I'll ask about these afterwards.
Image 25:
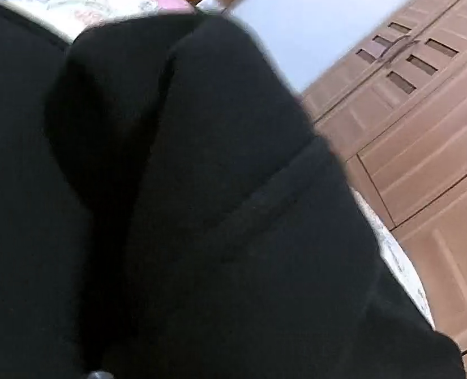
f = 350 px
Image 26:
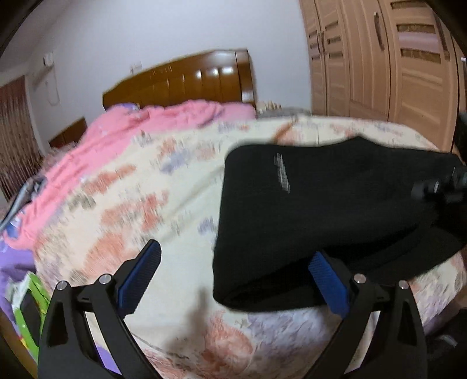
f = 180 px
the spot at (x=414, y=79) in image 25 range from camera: 1164 mm.
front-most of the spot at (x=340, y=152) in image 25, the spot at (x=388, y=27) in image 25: The spot at (x=340, y=152) in image 25.
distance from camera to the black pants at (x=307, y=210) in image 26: 144 mm.
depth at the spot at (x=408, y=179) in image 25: 934 mm.
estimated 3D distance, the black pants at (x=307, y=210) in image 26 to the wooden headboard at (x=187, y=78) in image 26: 1818 mm.
